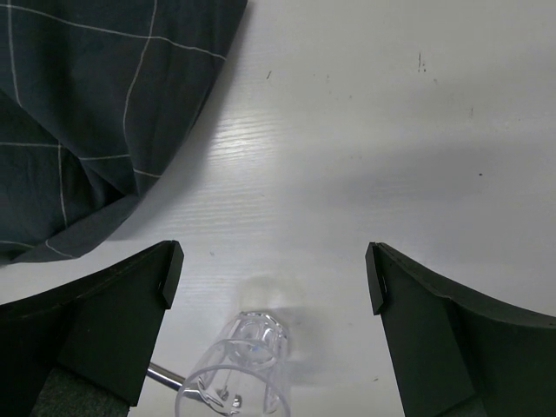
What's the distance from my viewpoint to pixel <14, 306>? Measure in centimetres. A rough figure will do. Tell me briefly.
The range from the camera to pixel <14, 306> is 8 cm.

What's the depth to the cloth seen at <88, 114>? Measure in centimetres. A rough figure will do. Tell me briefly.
Measured from the camera, the cloth seen at <88, 114> is 24 cm away.

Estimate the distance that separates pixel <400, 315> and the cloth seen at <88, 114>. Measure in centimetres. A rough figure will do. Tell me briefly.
The distance separating pixel <400, 315> and the cloth seen at <88, 114> is roughly 24 cm.

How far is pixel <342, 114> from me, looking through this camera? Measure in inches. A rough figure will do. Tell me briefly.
Seen from the camera, pixel <342, 114> lies at a depth of 11 in.

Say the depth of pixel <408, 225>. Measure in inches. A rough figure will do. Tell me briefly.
Pixel <408, 225> is at a depth of 11 in.

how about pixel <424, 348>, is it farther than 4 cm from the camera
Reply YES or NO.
YES

